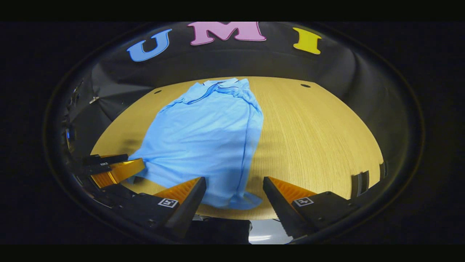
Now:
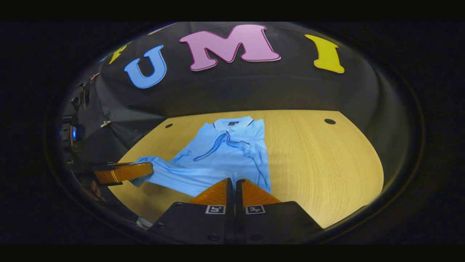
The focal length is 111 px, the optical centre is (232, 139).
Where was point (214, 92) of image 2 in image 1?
[205, 61]
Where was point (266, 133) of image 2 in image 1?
[250, 88]
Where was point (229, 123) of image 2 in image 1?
[217, 83]
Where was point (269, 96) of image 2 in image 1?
[252, 65]
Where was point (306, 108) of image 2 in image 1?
[285, 77]
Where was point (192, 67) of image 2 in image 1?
[192, 42]
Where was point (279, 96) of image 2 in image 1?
[262, 66]
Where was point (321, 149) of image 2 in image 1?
[299, 100]
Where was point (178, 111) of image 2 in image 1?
[168, 80]
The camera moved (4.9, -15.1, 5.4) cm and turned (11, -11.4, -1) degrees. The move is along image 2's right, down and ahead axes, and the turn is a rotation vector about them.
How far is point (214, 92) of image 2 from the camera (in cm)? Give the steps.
Match in image 1: (205, 61)
Lens distortion: too large to triangulate
Depth ≈ 51.9 cm
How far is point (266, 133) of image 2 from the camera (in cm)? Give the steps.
Match in image 1: (250, 88)
Lens distortion: too large to triangulate
Depth ≈ 40.7 cm
